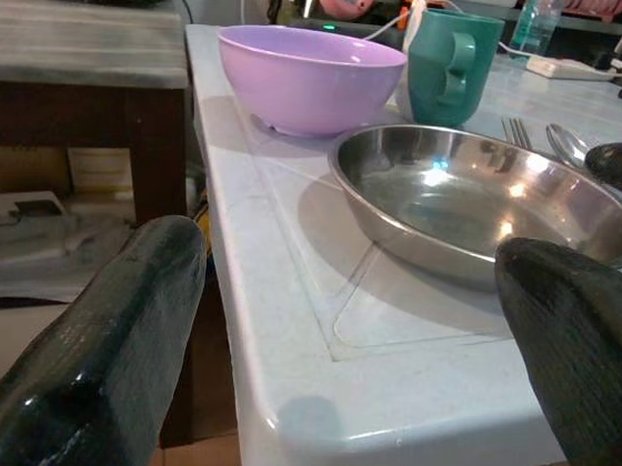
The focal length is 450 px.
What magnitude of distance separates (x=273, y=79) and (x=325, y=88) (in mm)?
35

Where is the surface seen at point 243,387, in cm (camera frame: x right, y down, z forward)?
(-2.4, 5.5, 16.2)

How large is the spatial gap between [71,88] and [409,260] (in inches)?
15.94

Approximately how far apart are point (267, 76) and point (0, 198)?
33.52 inches

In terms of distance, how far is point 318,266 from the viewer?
20.5cm

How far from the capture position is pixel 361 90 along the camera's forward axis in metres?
0.29

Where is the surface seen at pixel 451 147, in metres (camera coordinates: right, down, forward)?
(0.092, -0.056, 0.290)

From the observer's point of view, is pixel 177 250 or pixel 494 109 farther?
pixel 494 109

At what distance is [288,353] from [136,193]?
448 mm

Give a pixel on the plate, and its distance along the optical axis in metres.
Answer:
(482, 203), 0.270 metres

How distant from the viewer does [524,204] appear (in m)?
0.27

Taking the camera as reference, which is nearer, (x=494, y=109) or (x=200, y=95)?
(x=200, y=95)

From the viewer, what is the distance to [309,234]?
0.23 m

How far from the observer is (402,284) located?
0.661 ft

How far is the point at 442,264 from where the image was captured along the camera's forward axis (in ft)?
0.62

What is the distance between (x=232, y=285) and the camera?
0.642ft

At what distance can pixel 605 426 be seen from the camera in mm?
65

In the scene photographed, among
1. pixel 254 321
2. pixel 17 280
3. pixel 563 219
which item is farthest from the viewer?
pixel 17 280
